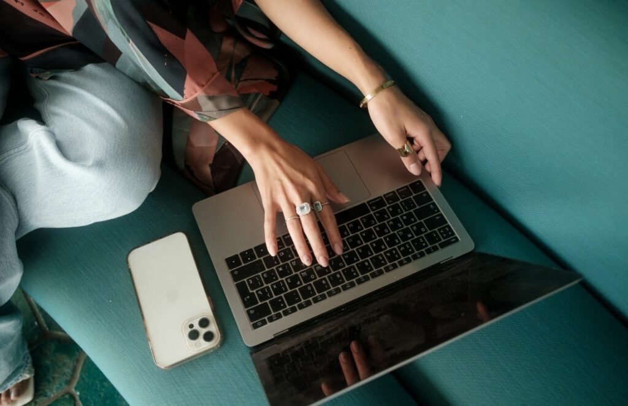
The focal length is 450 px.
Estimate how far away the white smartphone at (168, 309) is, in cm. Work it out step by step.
Edge pixels: (152, 241), (192, 359)
Physical span across the view: about 20.4 cm
Span in pixels = sqrt((192 - 152)^2 + (359 - 241)^2) = 125 px
Depth = focal length * physical span / span in pixels = 450 * 20.4 / 125 = 73.4 cm
